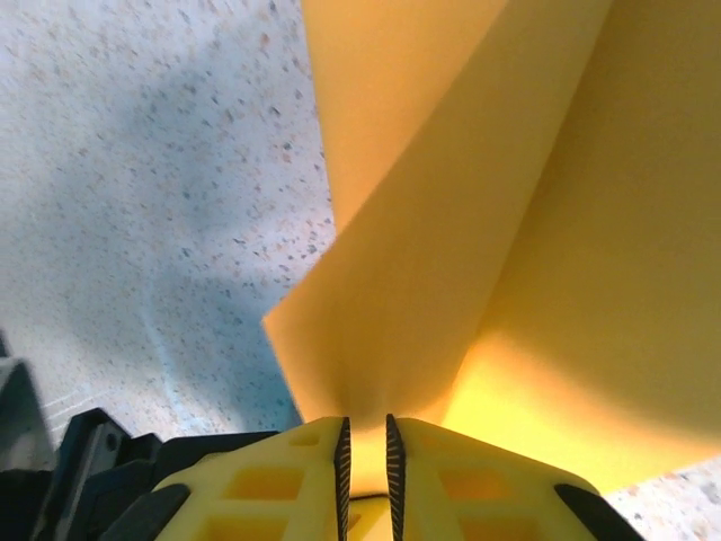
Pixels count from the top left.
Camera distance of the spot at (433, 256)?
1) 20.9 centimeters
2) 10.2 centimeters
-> 2
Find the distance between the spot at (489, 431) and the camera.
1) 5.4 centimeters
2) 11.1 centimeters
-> 2
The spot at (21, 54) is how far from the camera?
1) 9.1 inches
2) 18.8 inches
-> 1
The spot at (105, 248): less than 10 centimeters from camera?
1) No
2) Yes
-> 1
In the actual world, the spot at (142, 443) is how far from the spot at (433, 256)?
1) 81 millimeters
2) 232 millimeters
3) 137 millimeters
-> 3
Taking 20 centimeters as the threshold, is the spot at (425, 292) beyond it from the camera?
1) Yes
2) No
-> 2
